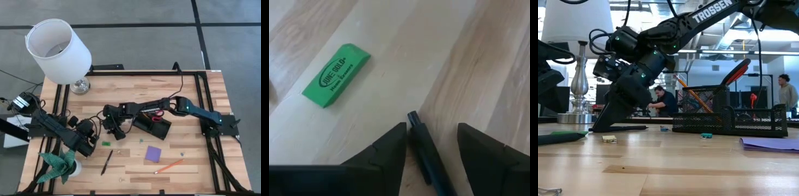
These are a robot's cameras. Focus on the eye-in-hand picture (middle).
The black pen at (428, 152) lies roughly 29mm from the fingertips.
